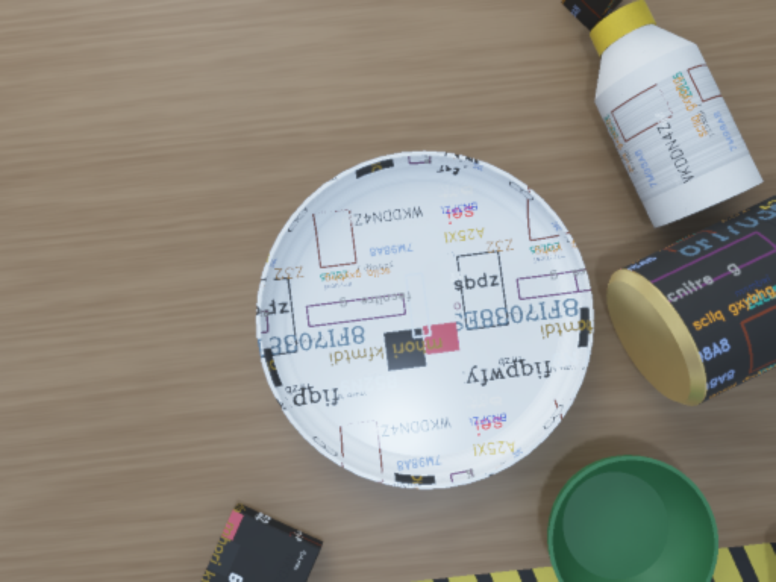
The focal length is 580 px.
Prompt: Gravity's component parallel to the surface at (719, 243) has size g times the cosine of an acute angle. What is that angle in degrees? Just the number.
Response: 34

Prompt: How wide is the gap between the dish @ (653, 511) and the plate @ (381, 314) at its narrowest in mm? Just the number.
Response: 23

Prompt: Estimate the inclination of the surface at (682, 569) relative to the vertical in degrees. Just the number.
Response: 31

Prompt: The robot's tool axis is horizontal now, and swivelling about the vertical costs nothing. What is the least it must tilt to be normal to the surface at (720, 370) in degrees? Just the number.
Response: 58

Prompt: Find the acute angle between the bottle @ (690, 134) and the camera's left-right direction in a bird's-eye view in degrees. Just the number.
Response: 66

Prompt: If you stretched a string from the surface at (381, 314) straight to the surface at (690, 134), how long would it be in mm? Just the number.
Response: 178

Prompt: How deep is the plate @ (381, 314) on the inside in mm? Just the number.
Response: 12

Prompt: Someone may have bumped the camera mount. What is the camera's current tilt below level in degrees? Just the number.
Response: 87

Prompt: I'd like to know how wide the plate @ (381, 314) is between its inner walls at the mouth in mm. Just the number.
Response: 176

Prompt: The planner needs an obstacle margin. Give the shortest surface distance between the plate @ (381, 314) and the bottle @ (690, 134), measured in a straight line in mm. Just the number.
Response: 41

